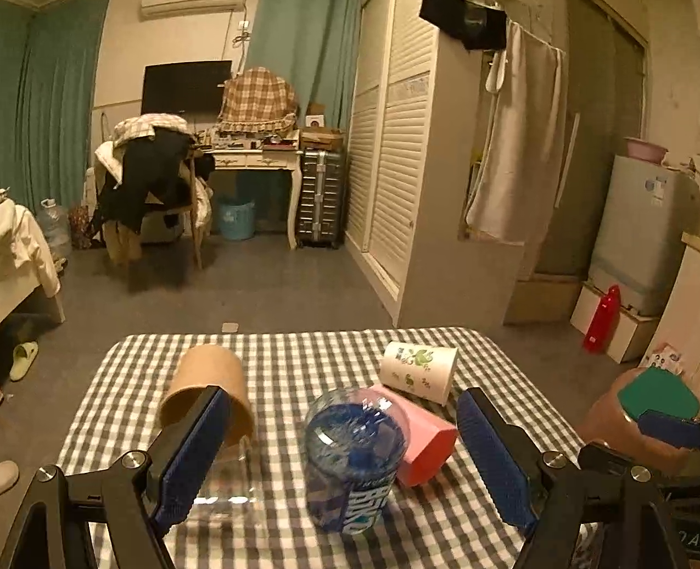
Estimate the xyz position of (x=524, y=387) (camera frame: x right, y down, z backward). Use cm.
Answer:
(24.6, 14.1, -41.4)

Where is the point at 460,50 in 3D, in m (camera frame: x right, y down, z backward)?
(0.439, -0.931, -1.055)

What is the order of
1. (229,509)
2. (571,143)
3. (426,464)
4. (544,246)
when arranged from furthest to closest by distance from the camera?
(544,246) → (571,143) → (426,464) → (229,509)

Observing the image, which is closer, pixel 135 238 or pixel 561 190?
pixel 561 190

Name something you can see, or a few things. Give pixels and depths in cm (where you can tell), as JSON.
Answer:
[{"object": "brown paper cup", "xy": [209, 386]}, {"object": "blue-labelled plastic cup", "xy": [352, 457], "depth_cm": 18.3}, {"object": "clear glass", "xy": [228, 484]}, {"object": "pink faceted cup", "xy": [423, 444], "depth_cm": 24.6}, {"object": "white printed paper cup", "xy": [419, 370], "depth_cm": 35.8}]

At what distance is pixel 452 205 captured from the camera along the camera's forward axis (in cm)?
131.8

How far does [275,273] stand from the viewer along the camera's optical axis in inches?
79.00

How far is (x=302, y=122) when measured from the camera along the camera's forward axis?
243.2 cm

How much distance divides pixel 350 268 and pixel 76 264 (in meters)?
1.972

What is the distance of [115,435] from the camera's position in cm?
25.5

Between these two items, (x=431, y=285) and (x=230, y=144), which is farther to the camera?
(x=230, y=144)

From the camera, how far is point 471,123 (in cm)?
119.4

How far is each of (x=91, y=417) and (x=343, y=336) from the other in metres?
0.355

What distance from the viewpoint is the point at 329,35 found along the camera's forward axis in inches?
86.63

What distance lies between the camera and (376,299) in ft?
5.915

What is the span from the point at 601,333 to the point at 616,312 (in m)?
0.144

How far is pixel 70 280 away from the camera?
1.592 metres

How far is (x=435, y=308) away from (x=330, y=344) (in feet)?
3.677
